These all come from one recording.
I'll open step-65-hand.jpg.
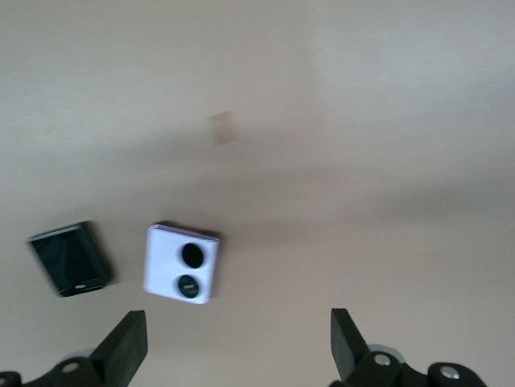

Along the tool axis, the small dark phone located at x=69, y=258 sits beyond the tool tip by 0.200 m.
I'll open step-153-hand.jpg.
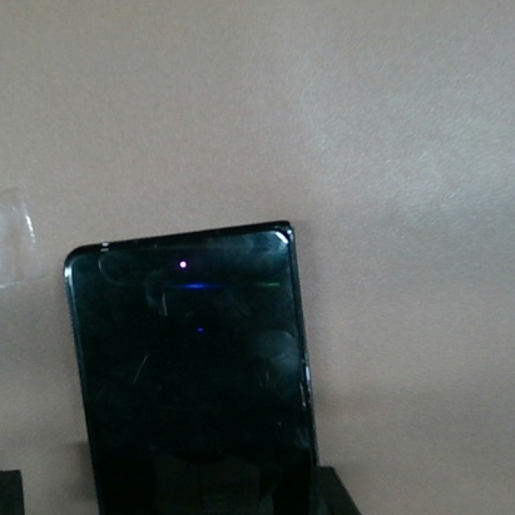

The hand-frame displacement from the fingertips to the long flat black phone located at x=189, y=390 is 0.007 m to the right, 0.035 m up and 0.014 m back.
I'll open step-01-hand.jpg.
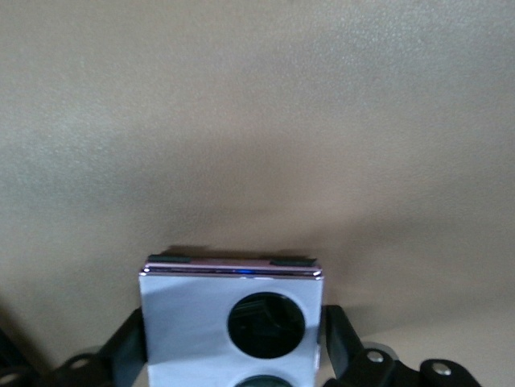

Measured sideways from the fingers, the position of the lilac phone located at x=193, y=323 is 0.017 m to the left.
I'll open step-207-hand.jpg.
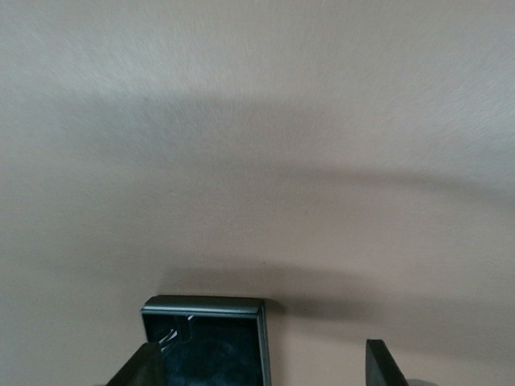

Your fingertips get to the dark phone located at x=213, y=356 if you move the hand 0.033 m to the left, 0.024 m down and 0.038 m forward.
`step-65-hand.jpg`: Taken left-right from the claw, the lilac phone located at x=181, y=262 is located 0.078 m to the left.
